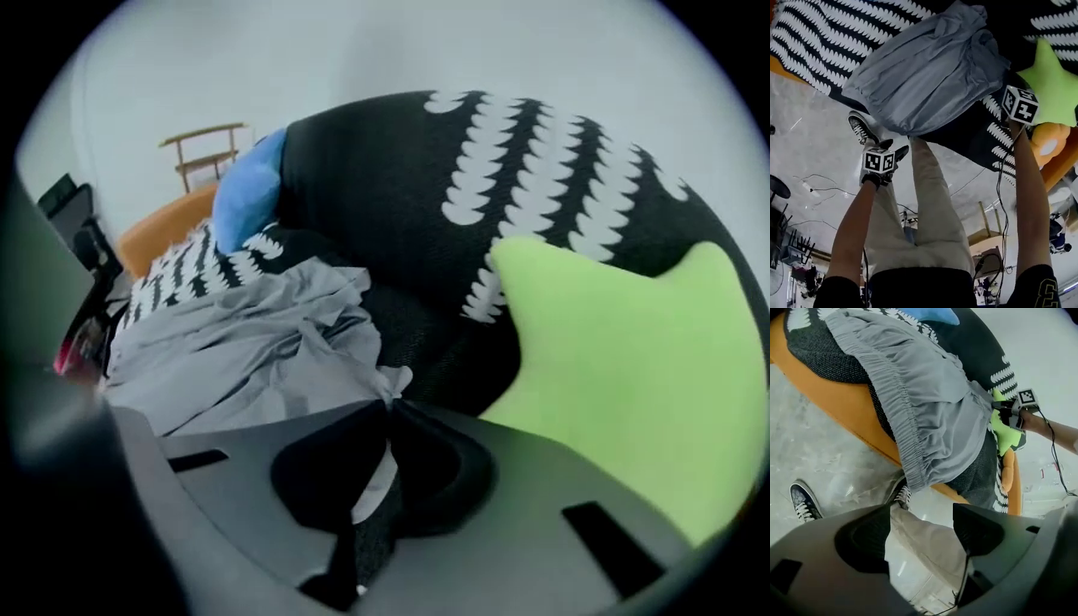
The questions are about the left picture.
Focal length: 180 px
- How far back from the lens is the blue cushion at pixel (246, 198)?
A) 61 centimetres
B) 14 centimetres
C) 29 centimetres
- C
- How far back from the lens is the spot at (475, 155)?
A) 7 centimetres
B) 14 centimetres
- B
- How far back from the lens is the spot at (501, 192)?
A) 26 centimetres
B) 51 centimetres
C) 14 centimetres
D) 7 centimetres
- C
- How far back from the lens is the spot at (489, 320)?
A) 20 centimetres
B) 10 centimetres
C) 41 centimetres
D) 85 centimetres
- A
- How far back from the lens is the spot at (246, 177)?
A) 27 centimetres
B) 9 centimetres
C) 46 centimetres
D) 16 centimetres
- A
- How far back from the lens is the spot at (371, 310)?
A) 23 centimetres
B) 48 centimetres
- A
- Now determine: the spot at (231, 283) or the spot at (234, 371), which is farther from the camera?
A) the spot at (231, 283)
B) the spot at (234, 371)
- A
